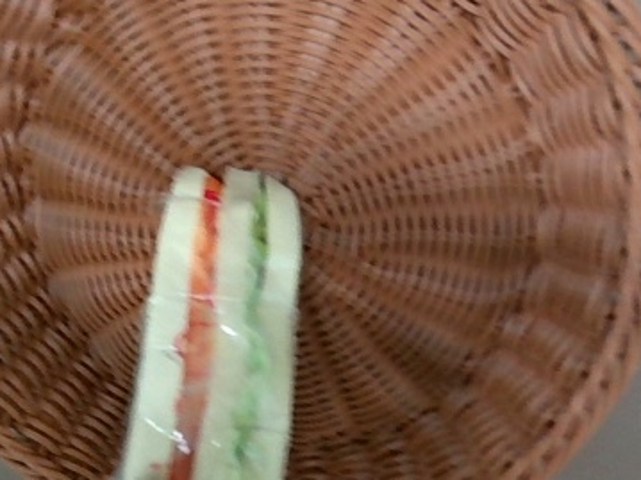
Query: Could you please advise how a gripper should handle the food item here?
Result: Grip it gently, because the wrapped sandwich is soft and could be squashed.
Query: Does the gap between the lens and the surface at [43, 264] exceed 30 inches? Yes or no?
Result: No.
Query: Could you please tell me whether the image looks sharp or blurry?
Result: The image looks somewhat blurry and soft.
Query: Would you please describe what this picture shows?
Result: A sandwich in clear wrapping, with red-orange and green fillings between pale bread slices, lies in a round brown woven basket.
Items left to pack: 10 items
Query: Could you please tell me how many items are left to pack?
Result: There are 10 items left to pack.
